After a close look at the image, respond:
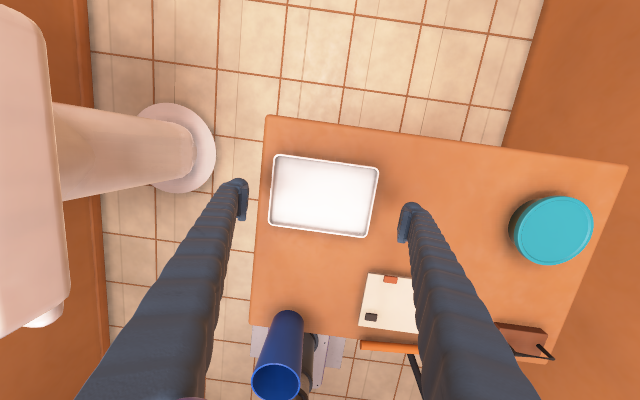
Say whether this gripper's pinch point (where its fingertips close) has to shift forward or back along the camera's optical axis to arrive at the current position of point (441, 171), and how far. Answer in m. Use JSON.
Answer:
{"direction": "forward", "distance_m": 0.083}

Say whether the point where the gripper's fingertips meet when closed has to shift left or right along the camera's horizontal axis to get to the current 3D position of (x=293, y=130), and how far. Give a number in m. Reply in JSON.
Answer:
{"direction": "left", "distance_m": 0.048}

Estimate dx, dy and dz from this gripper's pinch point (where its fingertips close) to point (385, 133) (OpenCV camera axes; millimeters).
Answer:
(100, -117, 73)

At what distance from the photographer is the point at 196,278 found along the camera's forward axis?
0.299 feet

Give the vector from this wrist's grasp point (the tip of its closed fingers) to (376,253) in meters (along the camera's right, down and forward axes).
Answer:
(0.096, 0.086, 0.117)

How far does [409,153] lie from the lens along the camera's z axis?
0.381 metres

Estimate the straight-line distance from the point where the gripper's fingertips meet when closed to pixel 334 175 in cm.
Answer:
10.2

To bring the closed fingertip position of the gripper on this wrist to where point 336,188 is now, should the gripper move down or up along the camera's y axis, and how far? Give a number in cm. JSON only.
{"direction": "up", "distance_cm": 2.9}

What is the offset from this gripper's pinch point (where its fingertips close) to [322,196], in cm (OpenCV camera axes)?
(-0.1, -1.6, 9.4)

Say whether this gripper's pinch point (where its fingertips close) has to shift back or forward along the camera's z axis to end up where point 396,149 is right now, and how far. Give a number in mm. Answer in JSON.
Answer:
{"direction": "forward", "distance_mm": 78}

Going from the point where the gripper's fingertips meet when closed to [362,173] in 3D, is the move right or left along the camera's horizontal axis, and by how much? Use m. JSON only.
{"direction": "right", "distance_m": 0.065}

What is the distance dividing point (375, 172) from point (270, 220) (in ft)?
0.633

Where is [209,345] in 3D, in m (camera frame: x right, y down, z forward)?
(-0.039, 0.051, 0.083)

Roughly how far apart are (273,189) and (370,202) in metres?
0.164

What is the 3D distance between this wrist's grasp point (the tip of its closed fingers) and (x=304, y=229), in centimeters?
10.4

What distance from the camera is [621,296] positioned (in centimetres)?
63.2

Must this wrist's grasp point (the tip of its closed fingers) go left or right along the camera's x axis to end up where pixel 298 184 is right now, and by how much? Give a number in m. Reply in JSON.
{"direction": "left", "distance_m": 0.041}

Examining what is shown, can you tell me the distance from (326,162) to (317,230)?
114 millimetres

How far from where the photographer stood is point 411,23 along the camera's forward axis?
103.7 centimetres

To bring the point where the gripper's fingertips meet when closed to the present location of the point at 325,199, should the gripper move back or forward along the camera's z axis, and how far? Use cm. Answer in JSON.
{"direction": "forward", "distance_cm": 9.5}
